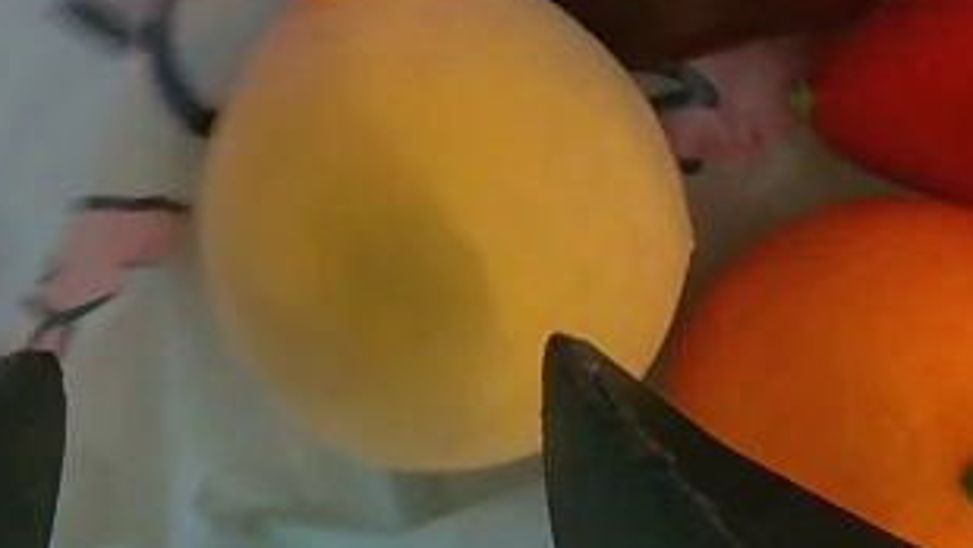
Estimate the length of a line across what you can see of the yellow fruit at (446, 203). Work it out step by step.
Real span ≈ 7.1 cm
Endpoints: (268, 382), (602, 48)
Span in the image = √((602 − 268)² + (382 − 48)²) = 472 px
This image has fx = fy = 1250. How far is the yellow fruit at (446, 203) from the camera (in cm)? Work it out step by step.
Depth = focal length × real span ÷ span in the image = 1250 × 7.1 ÷ 472 = 18.8 cm
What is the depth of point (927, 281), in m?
0.18
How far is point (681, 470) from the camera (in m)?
0.10
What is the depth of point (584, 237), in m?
0.17
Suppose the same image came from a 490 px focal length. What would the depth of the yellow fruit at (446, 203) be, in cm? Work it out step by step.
Depth = focal length × real span ÷ span in the image = 490 × 7.1 ÷ 472 = 7.4 cm
